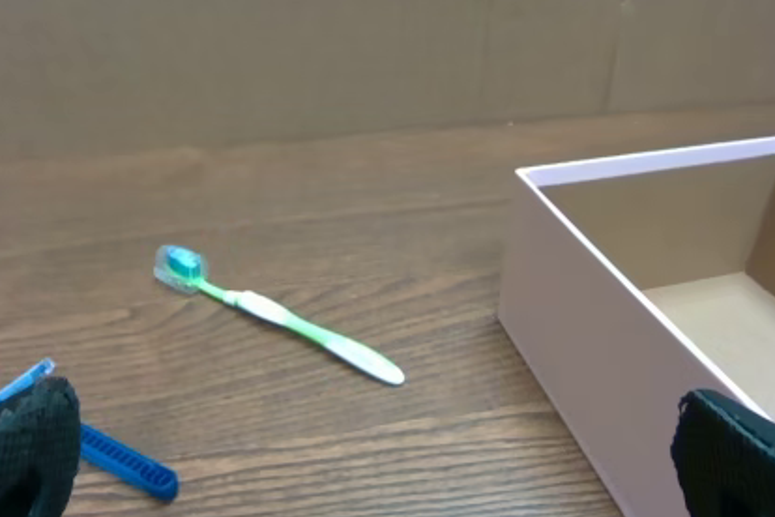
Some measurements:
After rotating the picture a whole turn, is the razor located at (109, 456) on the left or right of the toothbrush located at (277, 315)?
left
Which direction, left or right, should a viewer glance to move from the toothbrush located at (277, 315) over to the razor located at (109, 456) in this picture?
left
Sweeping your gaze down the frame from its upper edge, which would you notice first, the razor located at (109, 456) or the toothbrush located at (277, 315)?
the toothbrush
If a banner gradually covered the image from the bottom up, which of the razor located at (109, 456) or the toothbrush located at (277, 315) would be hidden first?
the razor
